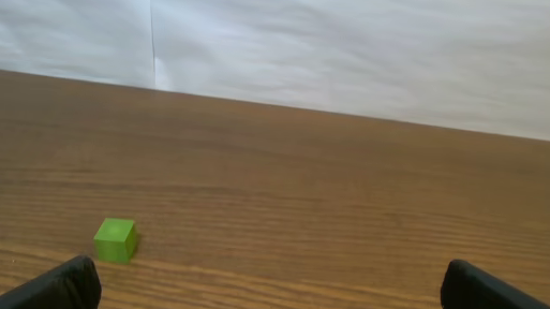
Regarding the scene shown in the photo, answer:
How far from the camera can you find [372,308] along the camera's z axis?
288 millimetres

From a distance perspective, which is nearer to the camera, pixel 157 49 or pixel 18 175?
pixel 18 175

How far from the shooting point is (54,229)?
0.33 meters

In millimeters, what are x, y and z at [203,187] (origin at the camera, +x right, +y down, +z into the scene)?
(-84, 39, 409)

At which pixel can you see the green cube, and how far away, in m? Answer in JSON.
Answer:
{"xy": [116, 239], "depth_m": 0.293}

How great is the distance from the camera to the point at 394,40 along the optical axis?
1.897 feet

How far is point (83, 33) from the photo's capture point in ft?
1.97

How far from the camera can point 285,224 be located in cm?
36.6

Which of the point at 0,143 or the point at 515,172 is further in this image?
the point at 515,172

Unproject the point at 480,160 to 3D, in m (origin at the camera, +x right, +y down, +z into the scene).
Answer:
(0.318, 0.010, 0.546)

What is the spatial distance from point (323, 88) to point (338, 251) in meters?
0.35

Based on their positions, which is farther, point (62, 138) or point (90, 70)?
point (90, 70)

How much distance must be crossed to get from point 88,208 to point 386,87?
19.64 inches

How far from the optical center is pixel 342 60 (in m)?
0.60

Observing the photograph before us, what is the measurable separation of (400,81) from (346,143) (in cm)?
16.5

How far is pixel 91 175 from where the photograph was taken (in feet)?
1.32

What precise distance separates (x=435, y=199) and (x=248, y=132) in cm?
27.6

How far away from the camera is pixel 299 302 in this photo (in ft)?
0.94
